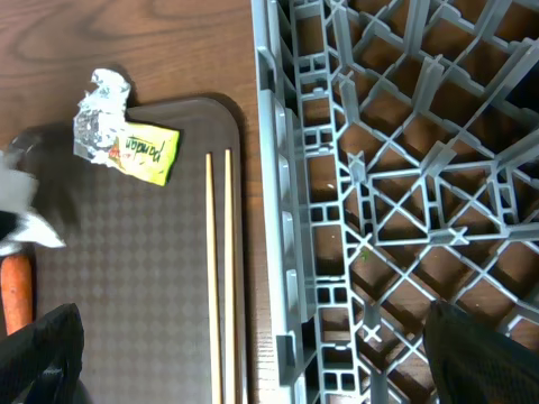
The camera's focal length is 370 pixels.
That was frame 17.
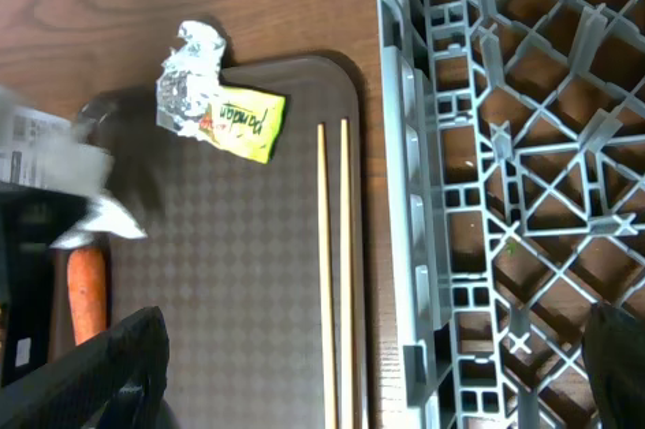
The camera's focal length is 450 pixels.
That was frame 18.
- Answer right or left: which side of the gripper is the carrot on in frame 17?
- Left.
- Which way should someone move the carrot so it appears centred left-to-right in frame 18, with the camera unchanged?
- Right.
